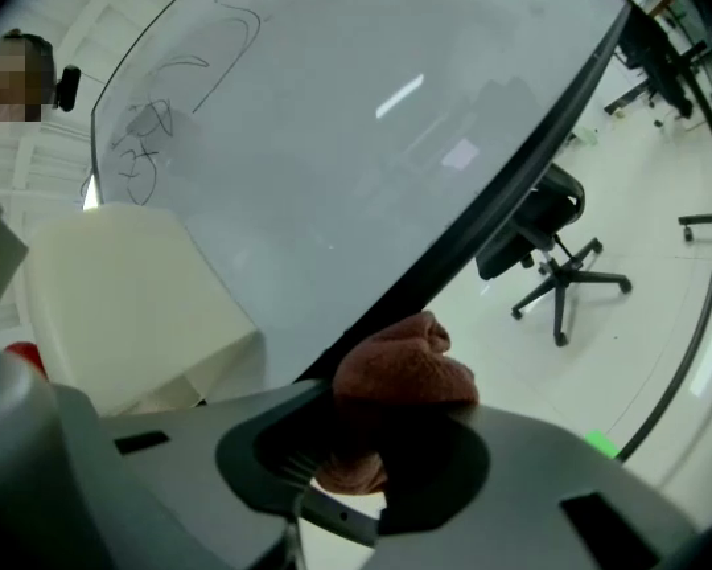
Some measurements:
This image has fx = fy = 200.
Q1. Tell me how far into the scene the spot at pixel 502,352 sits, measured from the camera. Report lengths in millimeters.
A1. Somewhere near 937mm.

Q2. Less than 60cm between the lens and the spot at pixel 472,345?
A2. no

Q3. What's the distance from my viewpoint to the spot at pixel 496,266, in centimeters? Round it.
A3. 71cm.

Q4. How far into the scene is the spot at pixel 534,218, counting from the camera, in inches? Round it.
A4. Its depth is about 20in.

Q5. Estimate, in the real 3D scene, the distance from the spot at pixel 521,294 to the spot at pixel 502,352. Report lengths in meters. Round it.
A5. Straight line: 0.45m.

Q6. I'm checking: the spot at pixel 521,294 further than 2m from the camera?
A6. no

